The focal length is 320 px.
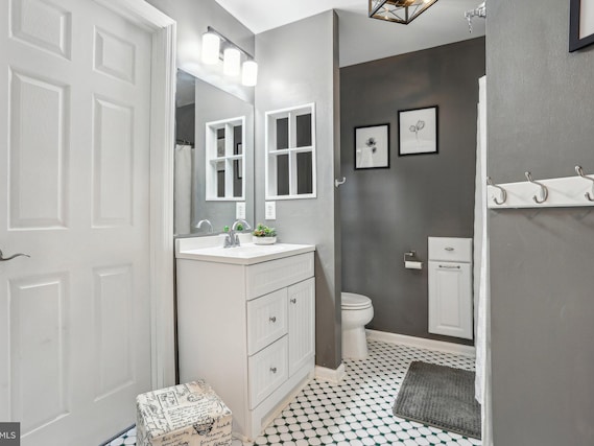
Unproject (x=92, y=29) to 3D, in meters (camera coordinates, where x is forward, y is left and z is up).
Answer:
(1.39, 0.92, 0.87)

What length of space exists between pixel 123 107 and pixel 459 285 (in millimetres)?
2573

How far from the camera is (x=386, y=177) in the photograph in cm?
279

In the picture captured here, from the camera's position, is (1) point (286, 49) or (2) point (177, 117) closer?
(2) point (177, 117)

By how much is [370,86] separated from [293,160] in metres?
1.13

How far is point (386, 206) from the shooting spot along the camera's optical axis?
2795 millimetres

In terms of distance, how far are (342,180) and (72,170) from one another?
1.57m

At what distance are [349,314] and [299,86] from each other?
1.69 m

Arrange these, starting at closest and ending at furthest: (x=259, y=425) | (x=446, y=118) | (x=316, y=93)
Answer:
(x=259, y=425) < (x=316, y=93) < (x=446, y=118)

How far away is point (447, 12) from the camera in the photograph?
2179mm

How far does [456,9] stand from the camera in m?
2.15

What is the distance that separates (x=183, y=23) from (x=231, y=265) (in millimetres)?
1385

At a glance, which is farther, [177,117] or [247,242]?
[247,242]

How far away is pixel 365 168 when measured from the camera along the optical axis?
287cm

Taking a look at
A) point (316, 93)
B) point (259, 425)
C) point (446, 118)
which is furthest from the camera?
point (446, 118)

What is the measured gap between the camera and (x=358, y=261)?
293 cm

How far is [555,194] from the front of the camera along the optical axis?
34.8 inches

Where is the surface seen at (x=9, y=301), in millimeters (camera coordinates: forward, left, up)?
(1126, 1062, -289)

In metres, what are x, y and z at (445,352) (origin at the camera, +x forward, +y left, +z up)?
(2.57, -1.17, -1.02)

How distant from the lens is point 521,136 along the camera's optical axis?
0.99 meters

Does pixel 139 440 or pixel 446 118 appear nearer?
pixel 139 440

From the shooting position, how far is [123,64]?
5.01ft

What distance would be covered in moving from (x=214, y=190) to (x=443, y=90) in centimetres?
196
